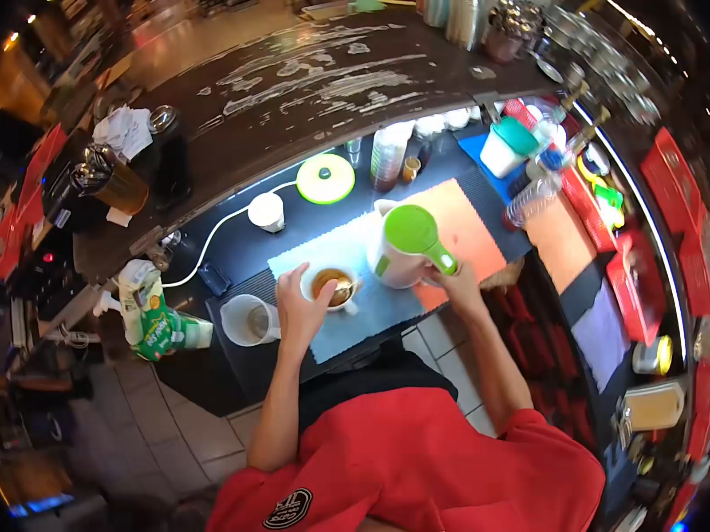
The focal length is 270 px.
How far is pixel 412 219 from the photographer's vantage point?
0.465 m

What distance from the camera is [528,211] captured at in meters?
0.671

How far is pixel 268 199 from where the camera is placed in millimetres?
631

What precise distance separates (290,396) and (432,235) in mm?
354

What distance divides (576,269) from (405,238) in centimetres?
72.8

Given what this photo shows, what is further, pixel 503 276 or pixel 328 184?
pixel 503 276

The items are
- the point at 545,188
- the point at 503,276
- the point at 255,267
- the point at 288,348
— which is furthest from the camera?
the point at 503,276

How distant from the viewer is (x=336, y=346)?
625mm

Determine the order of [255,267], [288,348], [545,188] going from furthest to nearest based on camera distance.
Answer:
[255,267]
[545,188]
[288,348]

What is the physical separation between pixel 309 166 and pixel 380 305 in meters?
0.429

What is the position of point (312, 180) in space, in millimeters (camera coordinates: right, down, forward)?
(-117, -238, 724)

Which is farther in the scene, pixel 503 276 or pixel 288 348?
pixel 503 276

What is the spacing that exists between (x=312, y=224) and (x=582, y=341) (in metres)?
0.926

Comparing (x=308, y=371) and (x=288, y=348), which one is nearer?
(x=288, y=348)

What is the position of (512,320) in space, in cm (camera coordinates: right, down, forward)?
(85.8, 29.3, 128.3)

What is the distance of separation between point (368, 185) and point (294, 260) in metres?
0.297

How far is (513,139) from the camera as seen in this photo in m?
0.621

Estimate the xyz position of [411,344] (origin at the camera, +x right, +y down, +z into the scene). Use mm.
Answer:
(317, 441, 1477)

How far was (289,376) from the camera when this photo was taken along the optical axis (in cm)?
37.3

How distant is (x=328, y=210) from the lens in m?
0.726

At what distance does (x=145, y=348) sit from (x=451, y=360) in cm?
147.8

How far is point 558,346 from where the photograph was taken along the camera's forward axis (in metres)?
0.823

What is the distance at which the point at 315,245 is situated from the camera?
68.7cm
